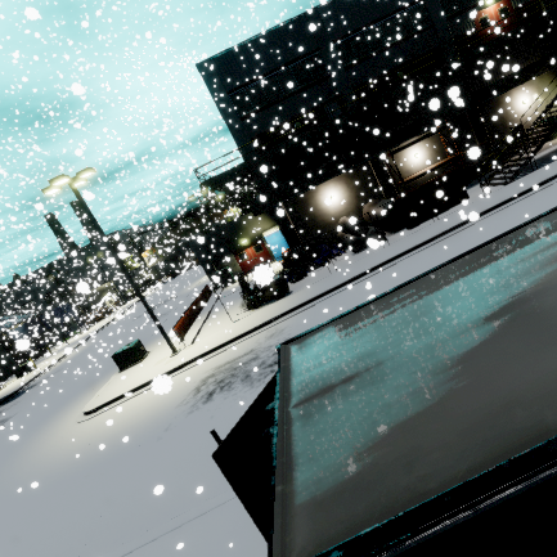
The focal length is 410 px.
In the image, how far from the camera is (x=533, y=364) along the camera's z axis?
199 cm

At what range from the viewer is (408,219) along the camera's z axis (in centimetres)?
2162

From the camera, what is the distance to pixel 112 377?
24.9m

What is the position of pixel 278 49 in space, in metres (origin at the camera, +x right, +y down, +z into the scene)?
(0.17, -15.49, 28.17)

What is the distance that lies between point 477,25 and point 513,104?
242 inches

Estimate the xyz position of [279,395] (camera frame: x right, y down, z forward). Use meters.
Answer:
(0.03, 0.90, 3.16)

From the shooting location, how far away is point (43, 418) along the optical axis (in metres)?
25.2

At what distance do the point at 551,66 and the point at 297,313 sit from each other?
27.3m

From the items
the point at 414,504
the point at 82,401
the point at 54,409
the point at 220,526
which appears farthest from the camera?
the point at 54,409

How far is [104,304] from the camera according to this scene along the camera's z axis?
8020cm

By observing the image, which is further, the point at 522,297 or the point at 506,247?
the point at 506,247

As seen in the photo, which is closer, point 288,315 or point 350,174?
point 288,315

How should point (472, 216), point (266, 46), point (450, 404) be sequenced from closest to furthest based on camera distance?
point (450, 404) → point (472, 216) → point (266, 46)

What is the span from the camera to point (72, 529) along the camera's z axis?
11.3 m

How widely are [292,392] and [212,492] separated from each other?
763 centimetres

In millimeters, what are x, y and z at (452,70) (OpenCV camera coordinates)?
(12484, -14877, 28112)

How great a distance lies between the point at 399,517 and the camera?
62.1 inches

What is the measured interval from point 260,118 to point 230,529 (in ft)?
86.9

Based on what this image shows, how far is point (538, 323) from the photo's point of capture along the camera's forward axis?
2.29m

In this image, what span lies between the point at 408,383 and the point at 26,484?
1832 centimetres

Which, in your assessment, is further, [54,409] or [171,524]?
[54,409]

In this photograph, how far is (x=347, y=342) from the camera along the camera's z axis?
11.4 feet

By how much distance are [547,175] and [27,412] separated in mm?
34330
